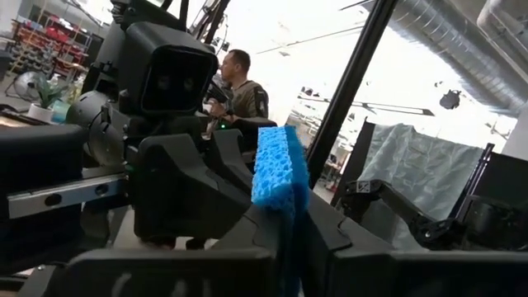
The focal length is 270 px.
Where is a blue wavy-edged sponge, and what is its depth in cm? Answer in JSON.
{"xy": [279, 193], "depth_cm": 8.0}
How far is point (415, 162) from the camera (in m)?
2.077
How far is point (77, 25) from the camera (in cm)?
426.6
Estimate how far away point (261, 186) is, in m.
0.084
